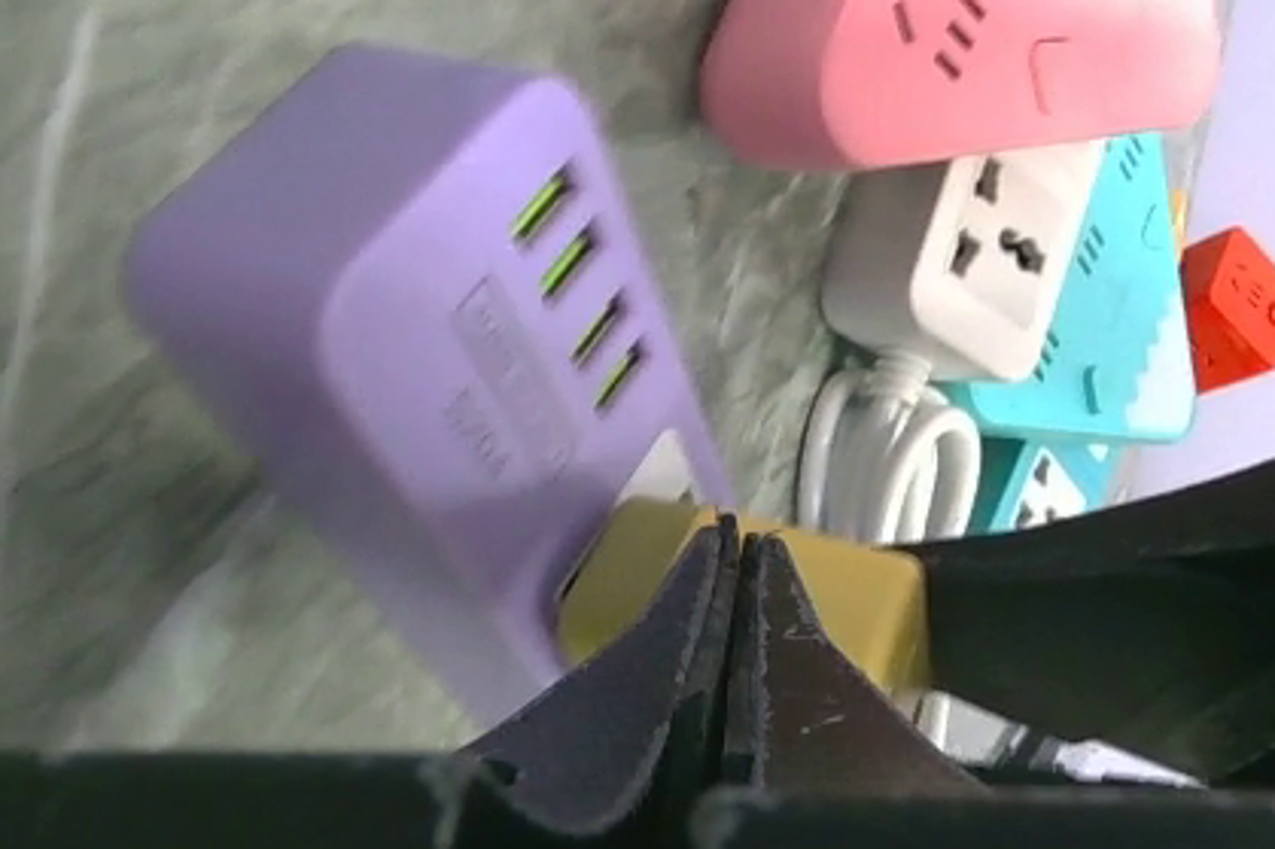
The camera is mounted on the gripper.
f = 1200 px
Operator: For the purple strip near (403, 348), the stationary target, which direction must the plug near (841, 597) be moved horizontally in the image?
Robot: left
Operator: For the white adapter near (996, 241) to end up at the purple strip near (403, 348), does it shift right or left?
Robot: left
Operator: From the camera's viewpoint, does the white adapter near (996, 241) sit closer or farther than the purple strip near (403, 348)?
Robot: farther
